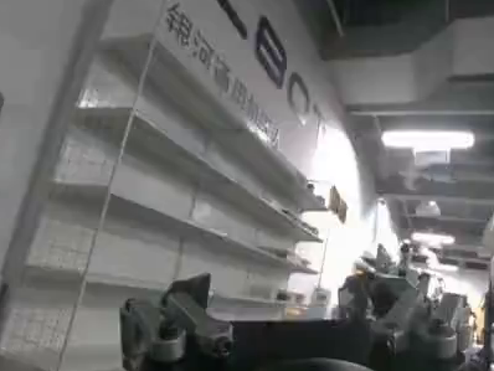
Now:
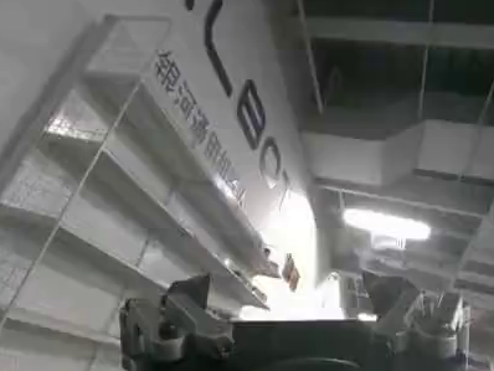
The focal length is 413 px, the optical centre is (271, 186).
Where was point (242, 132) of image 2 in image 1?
[265, 72]
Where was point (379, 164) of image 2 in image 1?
[411, 79]
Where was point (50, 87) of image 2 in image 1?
[71, 63]
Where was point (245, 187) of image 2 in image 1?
[278, 128]
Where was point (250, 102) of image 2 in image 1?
[267, 39]
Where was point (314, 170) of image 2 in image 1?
[345, 98]
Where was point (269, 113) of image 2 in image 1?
[289, 47]
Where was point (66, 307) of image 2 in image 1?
[135, 266]
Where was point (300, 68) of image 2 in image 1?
out of view
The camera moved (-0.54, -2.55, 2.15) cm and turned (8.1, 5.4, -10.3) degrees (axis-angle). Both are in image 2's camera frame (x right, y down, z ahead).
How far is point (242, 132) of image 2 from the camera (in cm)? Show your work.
Same point in image 1: (265, 72)
Lens distortion: small
With the camera's turn undone = (265, 72) rotated by (-8.1, -5.4, 10.3) degrees = (242, 130)
Shift in y = 130 - 132 = -2 px, too small to triangulate
Estimated depth ~ 363.6 cm
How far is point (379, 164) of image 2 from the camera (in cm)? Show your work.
Same point in image 1: (411, 79)
Lens distortion: small
With the camera's turn undone = (411, 79) rotated by (-8.1, -5.4, 10.3) degrees = (377, 163)
Shift in x = 377 - 379 = -2 px, too small to triangulate
Estimated depth ~ 541.4 cm
